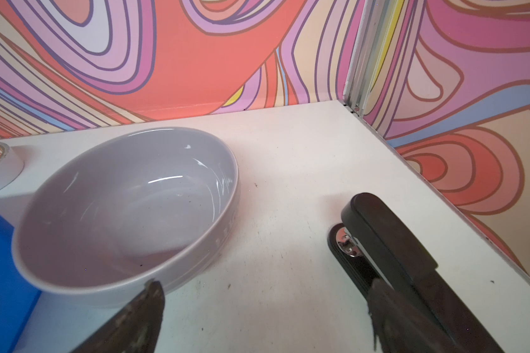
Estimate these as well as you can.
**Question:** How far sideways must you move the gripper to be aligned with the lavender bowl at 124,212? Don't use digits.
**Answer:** Fifteen centimetres to the left

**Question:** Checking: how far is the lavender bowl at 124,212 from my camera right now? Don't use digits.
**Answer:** Twenty-three centimetres

